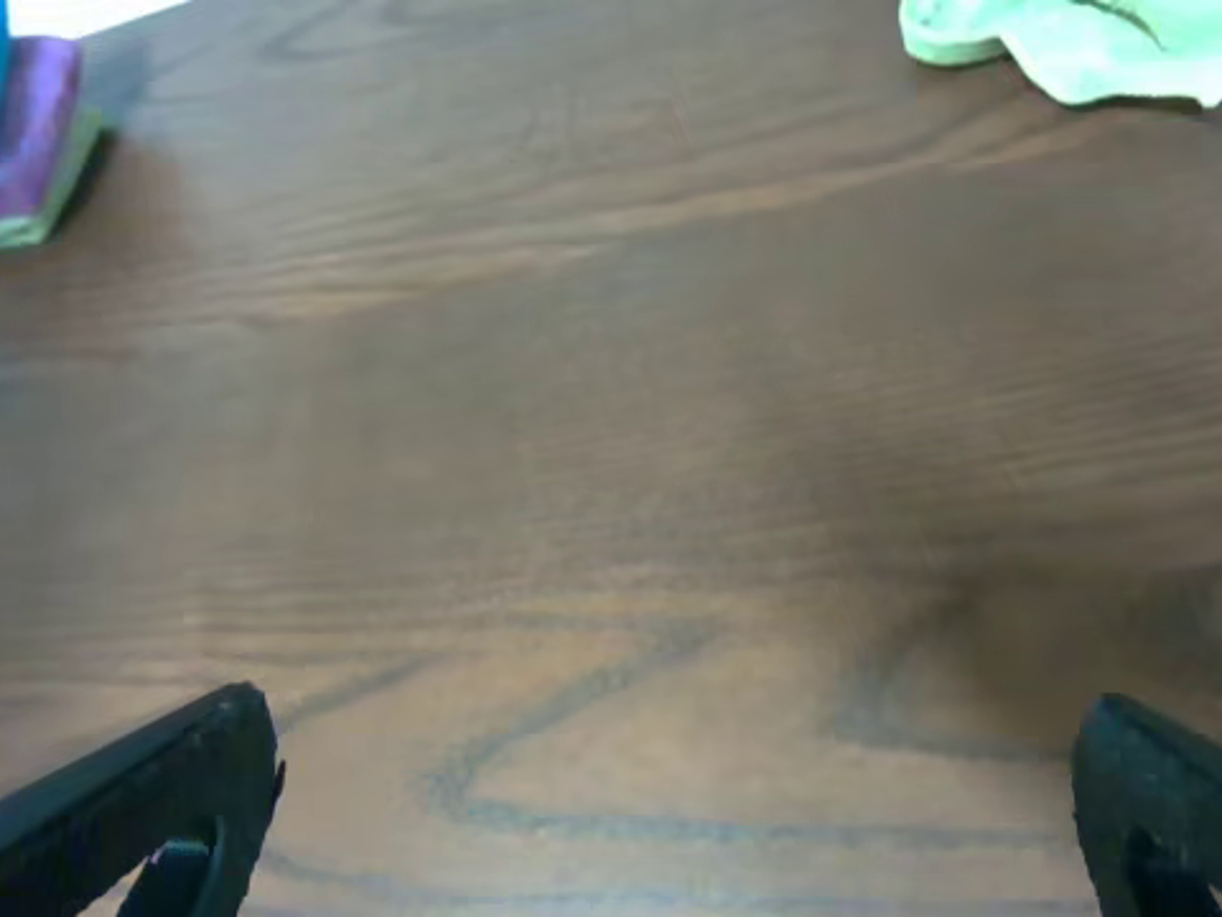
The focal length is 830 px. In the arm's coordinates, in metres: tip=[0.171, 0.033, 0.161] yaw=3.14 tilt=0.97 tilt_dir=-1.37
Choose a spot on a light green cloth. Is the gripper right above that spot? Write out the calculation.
Light green cloth: pixel (1162, 49)
Where the gripper would land: (834, 856)
Error right in the image ≈ 0.152 m
Error up in the image ≈ 0.272 m
Image right, in the arm's axes = (cos(yaw), sin(yaw)) = (cos(3.14), sin(3.14)) = (-1.000, 0.002)
Image up, in the arm's axes = (-sin(yaw), cos(yaw)) = (-0.002, -1.000)
Move = error right · image right + error up · image up = 0.152 · (-1.000, 0.002) + 0.272 · (-0.002, -1.000) = (-0.153, -0.272) m
Target = tip + move = (0.171, 0.033) + (-0.153, -0.272) = (0.018, -0.239) m
Distance to move = √((-0.153)² + (-0.272)²) = 0.312 m
Lined up (within 0.02 m)? 0.312 ≥ 0.02, so no
